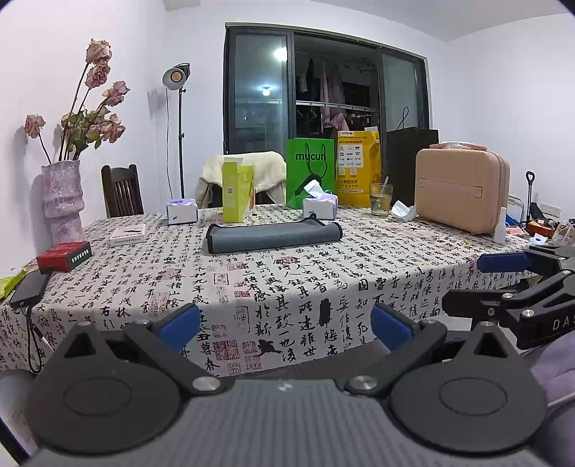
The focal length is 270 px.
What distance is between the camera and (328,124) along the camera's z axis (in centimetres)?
342.0

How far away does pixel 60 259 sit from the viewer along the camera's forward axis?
40.5 centimetres

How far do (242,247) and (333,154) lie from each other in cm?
63.3

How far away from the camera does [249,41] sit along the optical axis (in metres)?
2.06

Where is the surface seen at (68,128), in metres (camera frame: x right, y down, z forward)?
(-0.559, -0.284, 0.473)

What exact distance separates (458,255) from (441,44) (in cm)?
361.4

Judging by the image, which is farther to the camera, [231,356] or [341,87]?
[341,87]

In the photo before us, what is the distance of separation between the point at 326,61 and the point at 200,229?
3647 millimetres

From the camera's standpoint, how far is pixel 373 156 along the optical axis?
1007 mm

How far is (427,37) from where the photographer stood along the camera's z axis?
231.8cm

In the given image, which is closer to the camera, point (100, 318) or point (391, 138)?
point (100, 318)

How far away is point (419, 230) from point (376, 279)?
0.38m

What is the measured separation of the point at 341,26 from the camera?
2124mm

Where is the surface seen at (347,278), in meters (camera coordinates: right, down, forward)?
(0.094, 0.060, 0.407)

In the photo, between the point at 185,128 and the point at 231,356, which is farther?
the point at 185,128

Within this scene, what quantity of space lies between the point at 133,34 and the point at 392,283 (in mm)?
1875

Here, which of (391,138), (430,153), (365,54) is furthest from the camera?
(365,54)

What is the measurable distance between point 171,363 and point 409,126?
331.1 centimetres

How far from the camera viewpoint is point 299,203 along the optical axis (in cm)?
101.0

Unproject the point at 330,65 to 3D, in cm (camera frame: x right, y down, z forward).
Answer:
(63.7, -252.1, 326.5)

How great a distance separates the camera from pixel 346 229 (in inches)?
27.38

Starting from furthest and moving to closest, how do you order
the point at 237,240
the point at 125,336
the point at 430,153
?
1. the point at 430,153
2. the point at 237,240
3. the point at 125,336

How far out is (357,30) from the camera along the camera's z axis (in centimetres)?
217.2
